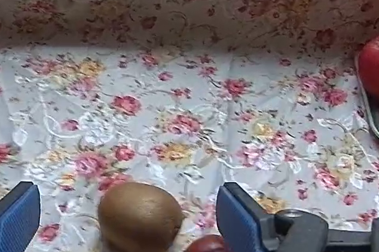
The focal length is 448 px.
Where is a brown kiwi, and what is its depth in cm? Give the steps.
Location: (138, 218)
Opposite edges: (99, 200), (174, 240)
Span in pixels = sqrt((174 - 99)**2 + (240 - 200)**2) = 85 px
True span ~ 5.5 cm
Depth = focal length * true span / span in pixels = 448 * 5.5 / 85 = 29.0 cm
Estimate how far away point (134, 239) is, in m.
0.269
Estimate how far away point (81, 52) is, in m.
0.450
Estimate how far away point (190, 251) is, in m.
0.270
